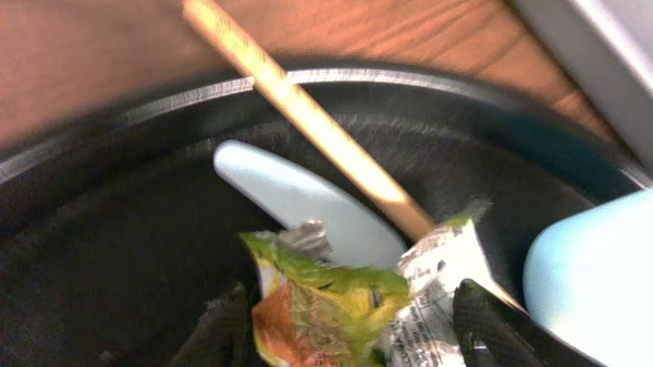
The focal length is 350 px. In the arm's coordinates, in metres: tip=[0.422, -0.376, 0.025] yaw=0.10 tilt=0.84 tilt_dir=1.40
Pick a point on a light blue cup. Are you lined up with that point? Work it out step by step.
Light blue cup: pixel (611, 265)
Spot straight below the gripper: (347, 297)
Offset right in the picture ≈ 0.071 m
Offset up in the picture ≈ 0.010 m
Picture right, in the arm's axes = (cos(yaw), sin(yaw)) = (cos(0.10), sin(0.10)) = (0.995, 0.100)
Picture up, in the arm's axes = (-sin(yaw), cos(yaw)) = (-0.100, 0.995)
Move = offset right × picture right + offset up × picture up = 0.071 × (0.995, 0.100) + 0.010 × (-0.100, 0.995) = (0.070, 0.017) m
Target = tip + move = (0.422, -0.376) + (0.070, 0.017) = (0.492, -0.359) m
Length of the move = √(0.070² + 0.017²) = 0.072 m
Lined up (within 0.02 m)? 0.072 ≥ 0.02, so no
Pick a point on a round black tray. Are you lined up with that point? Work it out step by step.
Round black tray: pixel (124, 216)
Spot straight below the gripper: (347, 297)
Offset right in the picture ≈ -0.064 m
Offset up in the picture ≈ 0.023 m
Picture right, in the arm's axes = (cos(yaw), sin(yaw)) = (cos(0.10), sin(0.10)) = (0.995, 0.100)
Picture up, in the arm's axes = (-sin(yaw), cos(yaw)) = (-0.100, 0.995)
Move = offset right × picture right + offset up × picture up = -0.064 × (0.995, 0.100) + 0.023 × (-0.100, 0.995) = (-0.066, 0.016) m
Target = tip + move = (0.422, -0.376) + (-0.066, 0.016) = (0.356, -0.360) m
Length of the move = √((-0.066)² + 0.016²) = 0.068 m
Lined up (within 0.02 m)? 0.068 ≥ 0.02, so no
